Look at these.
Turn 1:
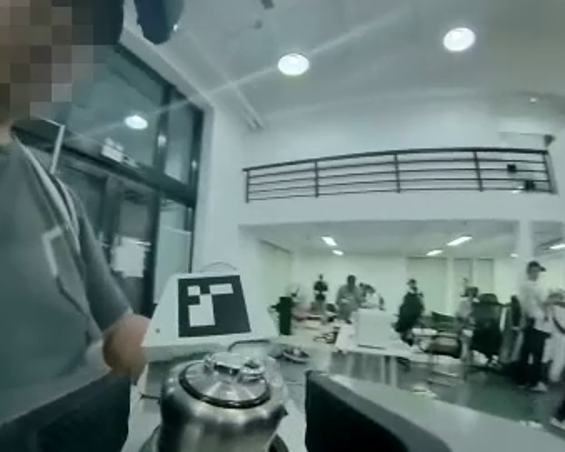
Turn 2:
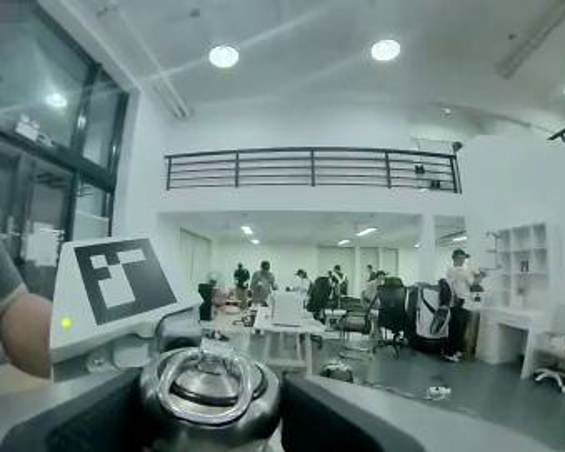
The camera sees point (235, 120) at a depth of 556 cm.
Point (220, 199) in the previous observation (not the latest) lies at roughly 488 cm from the camera.
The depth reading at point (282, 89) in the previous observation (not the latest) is 540 cm.
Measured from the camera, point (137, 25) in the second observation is 329 cm away.
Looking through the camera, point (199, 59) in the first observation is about 414 cm away.
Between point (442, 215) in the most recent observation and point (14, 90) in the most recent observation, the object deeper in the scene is point (442, 215) in the most recent observation.
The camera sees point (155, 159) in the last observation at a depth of 478 cm.
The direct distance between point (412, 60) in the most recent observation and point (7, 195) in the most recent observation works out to 782 cm.
